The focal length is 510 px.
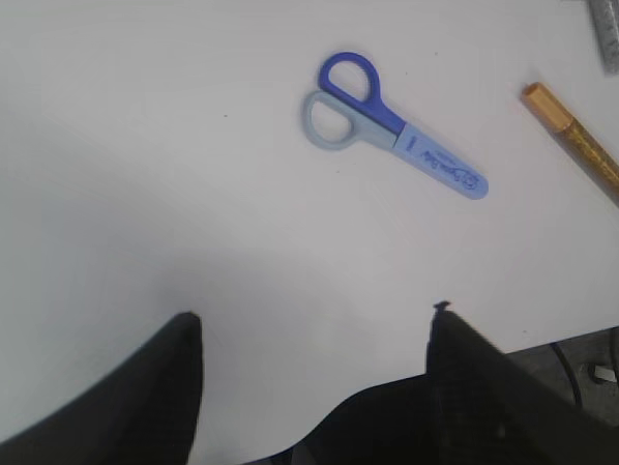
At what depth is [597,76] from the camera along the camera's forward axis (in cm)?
32.3

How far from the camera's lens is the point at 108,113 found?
237mm

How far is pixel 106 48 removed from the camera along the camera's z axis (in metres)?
0.23

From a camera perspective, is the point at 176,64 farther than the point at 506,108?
No

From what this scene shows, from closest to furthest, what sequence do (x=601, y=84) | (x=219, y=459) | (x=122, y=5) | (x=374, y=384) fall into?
1. (x=122, y=5)
2. (x=219, y=459)
3. (x=374, y=384)
4. (x=601, y=84)

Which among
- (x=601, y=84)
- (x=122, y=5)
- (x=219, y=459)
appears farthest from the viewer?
(x=601, y=84)

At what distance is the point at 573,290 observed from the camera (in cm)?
34.1

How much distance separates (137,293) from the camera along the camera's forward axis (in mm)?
252

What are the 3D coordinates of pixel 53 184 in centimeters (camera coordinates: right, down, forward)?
(-11.7, -2.2, 23.4)

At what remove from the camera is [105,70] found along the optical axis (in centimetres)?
23.4

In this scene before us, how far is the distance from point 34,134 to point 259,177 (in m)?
0.10

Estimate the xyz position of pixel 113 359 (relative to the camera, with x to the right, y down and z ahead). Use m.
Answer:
(-0.096, 0.062, 0.253)

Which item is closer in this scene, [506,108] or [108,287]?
[108,287]

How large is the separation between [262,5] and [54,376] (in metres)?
0.21

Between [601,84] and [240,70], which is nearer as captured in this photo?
[240,70]

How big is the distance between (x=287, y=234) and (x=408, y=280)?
0.261 ft

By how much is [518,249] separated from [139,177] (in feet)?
0.75

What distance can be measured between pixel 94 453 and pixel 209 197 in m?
0.20

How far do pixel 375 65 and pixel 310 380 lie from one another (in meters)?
0.18

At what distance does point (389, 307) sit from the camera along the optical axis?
29.8 cm

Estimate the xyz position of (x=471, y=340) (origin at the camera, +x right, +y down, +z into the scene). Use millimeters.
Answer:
(32, 21, 103)

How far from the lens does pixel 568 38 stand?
31.3 centimetres

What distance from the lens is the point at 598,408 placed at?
139.9cm
